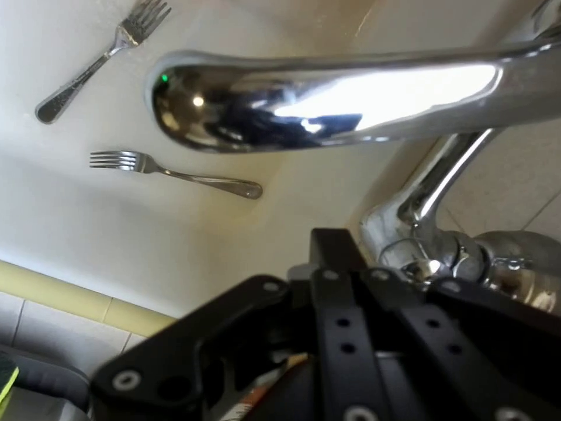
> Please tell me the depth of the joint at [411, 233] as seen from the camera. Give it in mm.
about 211 mm
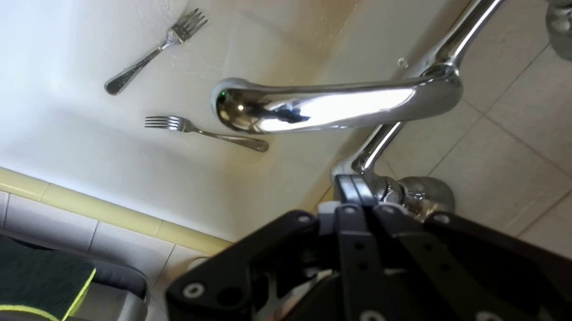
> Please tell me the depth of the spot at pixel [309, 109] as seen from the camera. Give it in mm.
about 179 mm
